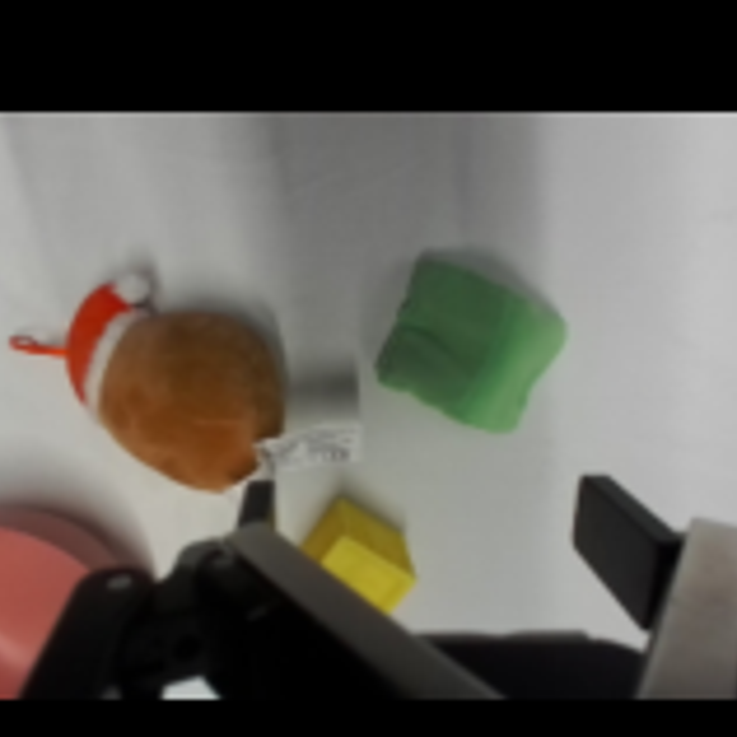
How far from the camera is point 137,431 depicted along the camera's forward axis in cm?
27.4

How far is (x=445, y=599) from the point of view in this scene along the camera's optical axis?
1.297 feet

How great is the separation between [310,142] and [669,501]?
326 millimetres

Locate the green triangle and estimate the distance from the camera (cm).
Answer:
[468, 342], 31.1 cm

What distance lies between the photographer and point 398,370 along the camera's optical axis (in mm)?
330

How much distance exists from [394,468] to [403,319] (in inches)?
3.96

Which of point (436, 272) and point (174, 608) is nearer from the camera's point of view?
point (174, 608)

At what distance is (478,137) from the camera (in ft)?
1.088

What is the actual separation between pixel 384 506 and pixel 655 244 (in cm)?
22.7

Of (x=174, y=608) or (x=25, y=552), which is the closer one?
(x=174, y=608)

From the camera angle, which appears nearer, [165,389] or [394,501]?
[165,389]

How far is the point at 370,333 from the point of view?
349 millimetres

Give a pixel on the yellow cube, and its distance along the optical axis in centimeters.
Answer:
(361,552), 32.6 centimeters

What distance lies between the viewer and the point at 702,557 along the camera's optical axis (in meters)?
0.103

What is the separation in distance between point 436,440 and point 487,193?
0.151 metres

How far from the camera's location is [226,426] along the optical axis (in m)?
0.274

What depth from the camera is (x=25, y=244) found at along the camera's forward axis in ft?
1.039

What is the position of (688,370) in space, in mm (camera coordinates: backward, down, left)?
(-375, 3, -198)

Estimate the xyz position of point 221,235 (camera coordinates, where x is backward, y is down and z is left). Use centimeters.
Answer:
(-32.7, -7.7, 8.6)
